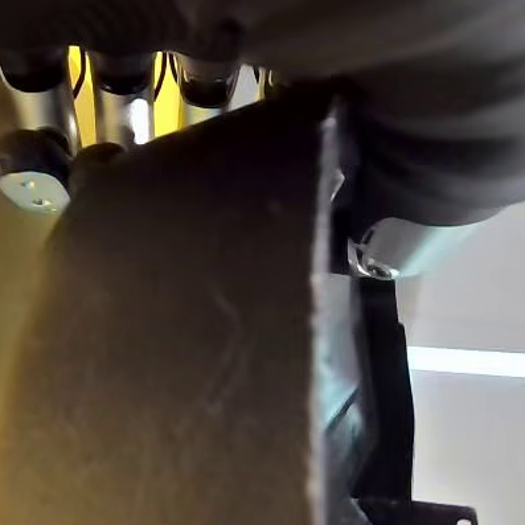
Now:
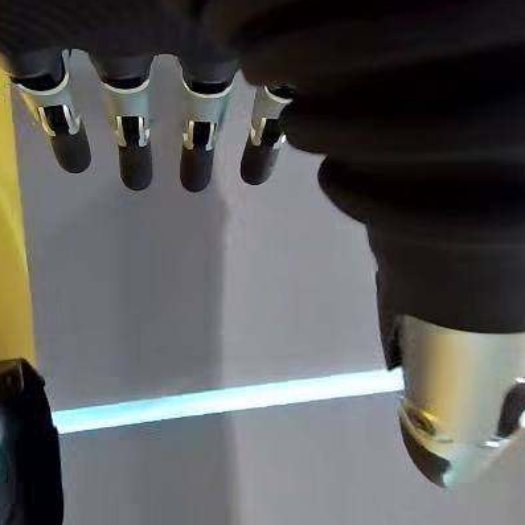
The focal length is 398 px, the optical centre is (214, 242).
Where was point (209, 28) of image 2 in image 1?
on the gripper
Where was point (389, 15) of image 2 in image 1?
on the gripper
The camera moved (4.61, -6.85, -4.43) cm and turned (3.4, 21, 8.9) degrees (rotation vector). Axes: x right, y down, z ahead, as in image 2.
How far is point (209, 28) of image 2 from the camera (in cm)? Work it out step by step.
Same point in image 1: it moves with the camera, so can't triangulate
Depth by eye: about 6.3 cm
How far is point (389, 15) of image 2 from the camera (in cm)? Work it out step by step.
Same point in image 1: it moves with the camera, so can't triangulate
Depth by eye: about 4.9 cm
